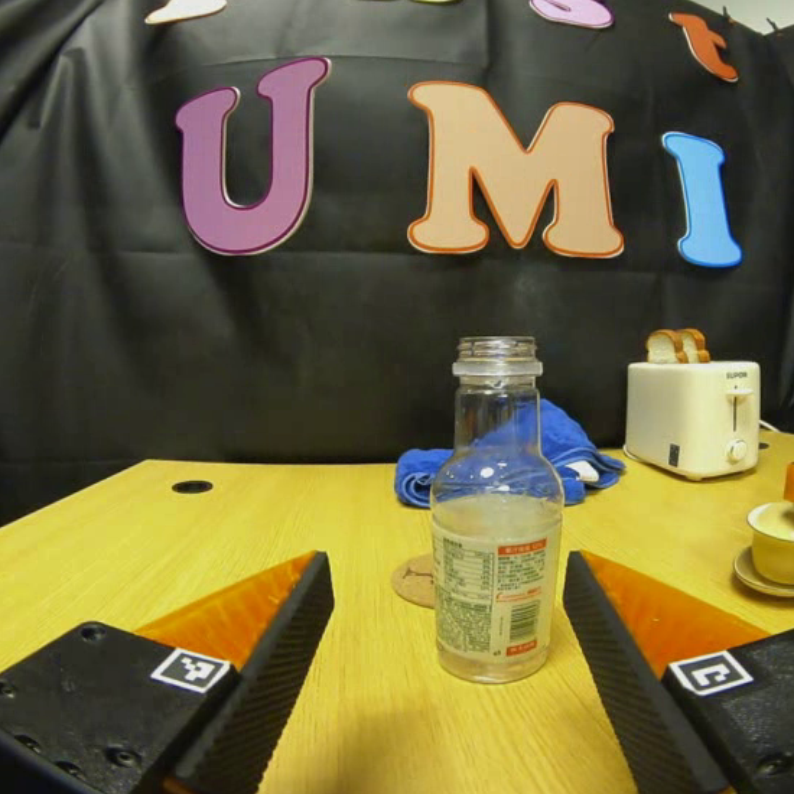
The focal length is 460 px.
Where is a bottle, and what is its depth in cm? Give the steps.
Location: (494, 491)
Edges: (430, 509), (560, 509)
Span in pixels = 560 - 430 = 130 px
Physical span ~ 5.2 cm
Depth = focal length * physical span / span in pixels = 460 * 5.2 / 130 = 18.4 cm
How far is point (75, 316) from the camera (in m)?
0.499
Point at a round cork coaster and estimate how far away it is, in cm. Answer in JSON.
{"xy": [412, 578], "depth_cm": 29.1}
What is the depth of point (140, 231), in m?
0.514
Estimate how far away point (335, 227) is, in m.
0.564
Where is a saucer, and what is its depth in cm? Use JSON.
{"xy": [751, 578], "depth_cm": 21.1}
